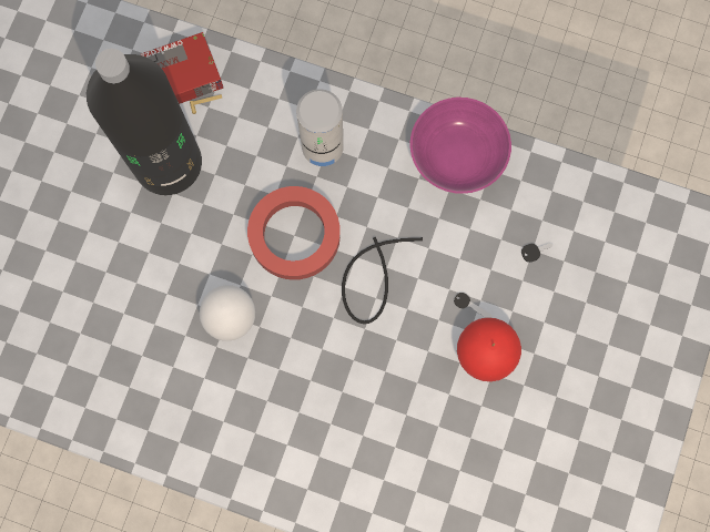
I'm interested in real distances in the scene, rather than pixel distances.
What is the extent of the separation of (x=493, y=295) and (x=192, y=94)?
457mm

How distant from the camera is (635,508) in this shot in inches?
47.73

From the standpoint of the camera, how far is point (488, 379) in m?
1.20

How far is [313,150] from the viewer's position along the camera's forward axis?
124.1cm

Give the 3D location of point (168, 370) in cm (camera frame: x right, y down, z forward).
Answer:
(-22.7, 12.7, 124.7)

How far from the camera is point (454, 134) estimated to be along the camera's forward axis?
1307mm

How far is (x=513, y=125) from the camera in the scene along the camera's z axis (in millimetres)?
2128

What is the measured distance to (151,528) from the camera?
1.96m

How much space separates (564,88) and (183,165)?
1.15m

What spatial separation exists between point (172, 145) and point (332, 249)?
0.770 feet

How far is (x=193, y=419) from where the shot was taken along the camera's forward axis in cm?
123.4

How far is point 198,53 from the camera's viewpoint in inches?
51.21

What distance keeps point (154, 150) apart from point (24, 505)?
109.9cm

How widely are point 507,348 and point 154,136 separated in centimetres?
46.3

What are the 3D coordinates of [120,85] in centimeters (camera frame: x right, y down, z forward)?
(-23.3, -17.9, 101.8)

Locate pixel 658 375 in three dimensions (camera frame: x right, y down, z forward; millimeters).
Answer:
(367, 132, 1246)

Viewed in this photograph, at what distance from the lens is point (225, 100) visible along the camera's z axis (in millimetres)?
1321

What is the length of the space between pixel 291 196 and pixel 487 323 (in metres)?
0.29
